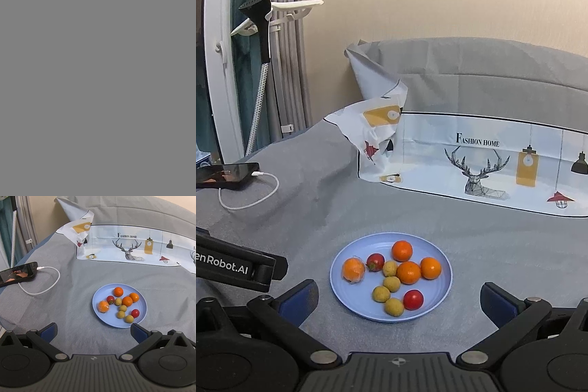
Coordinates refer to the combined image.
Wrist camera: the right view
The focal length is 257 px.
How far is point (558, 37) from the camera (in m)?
0.556
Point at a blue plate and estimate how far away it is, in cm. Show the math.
Position in the image: (438, 294)
Edges: (329, 277), (452, 277)
Apparent span = 452 - 329 = 123 px
Actual span ≈ 19.6 cm
Distance from the camera = focal length × actual span / apparent span = 257 × 19.6 / 123 = 41.0 cm
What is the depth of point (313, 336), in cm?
32.8
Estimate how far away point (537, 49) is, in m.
0.526
